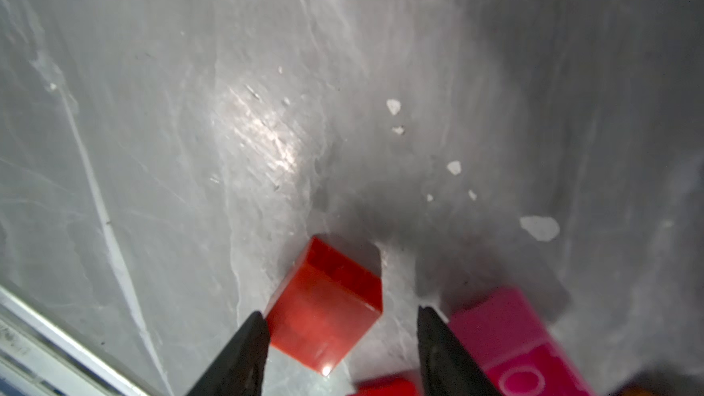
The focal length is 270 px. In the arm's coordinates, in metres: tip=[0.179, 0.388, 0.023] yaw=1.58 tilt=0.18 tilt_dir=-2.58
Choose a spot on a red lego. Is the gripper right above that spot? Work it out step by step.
Red lego: at (324, 307)
Spot straight below the gripper: (346, 326)
Error right in the picture ≈ -0.007 m
Error up in the picture ≈ 0.010 m
Picture right, in the arm's axes = (cos(yaw), sin(yaw)) = (cos(1.58), sin(1.58)) = (-0.009, 1.000)
Picture up, in the arm's axes = (-sin(yaw), cos(yaw)) = (-1.000, -0.009)
Move = error right × picture right + error up × picture up = -0.007 × (-0.009, 1.000) + 0.010 × (-1.000, -0.009) = (-0.010, -0.007) m
Target = tip + move = (0.179, 0.388) + (-0.010, -0.007) = (0.169, 0.381) m
Length of the move = √((-0.010)² + (-0.007)²) = 0.012 m
Lined up (within 0.02 m)? 0.012 < 0.02, so yes
